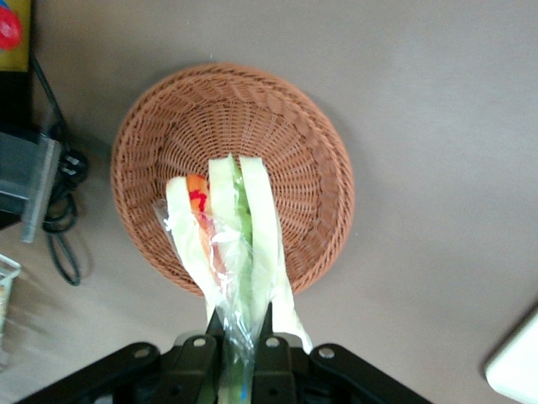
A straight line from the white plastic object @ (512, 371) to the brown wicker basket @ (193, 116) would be 54.4 cm long.
